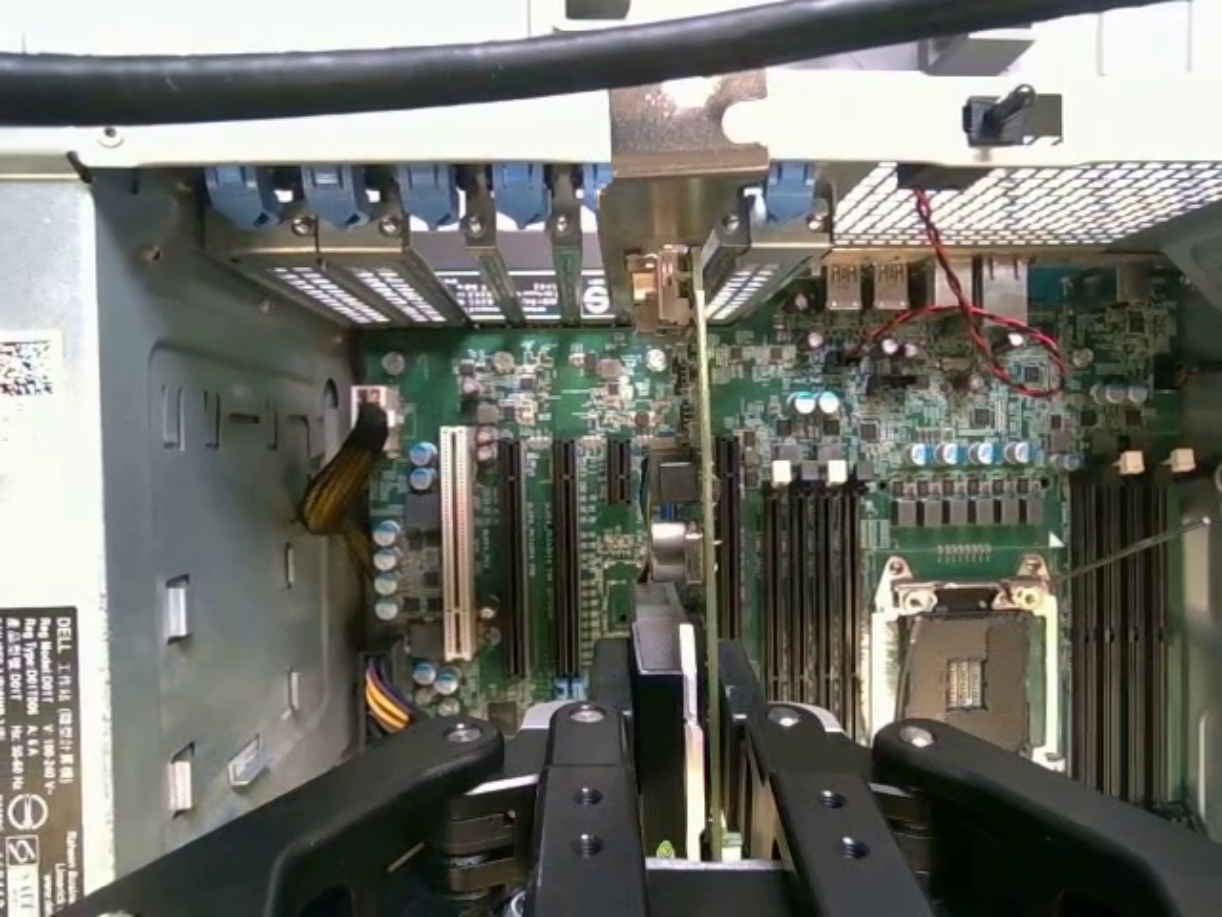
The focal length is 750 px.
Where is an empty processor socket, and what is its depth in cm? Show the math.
Location: (974, 661)
Edges: (908, 678), (1027, 682)
Size in the image = √((1027 - 908)² + (682 - 678)²) = 119 px
True size ≈ 4.8 cm
Depth = focal length · true size / size in the image = 750 · 4.8 / 119 = 30.3 cm
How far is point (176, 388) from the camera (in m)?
0.165
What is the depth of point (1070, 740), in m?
0.299
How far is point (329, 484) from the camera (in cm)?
21.7
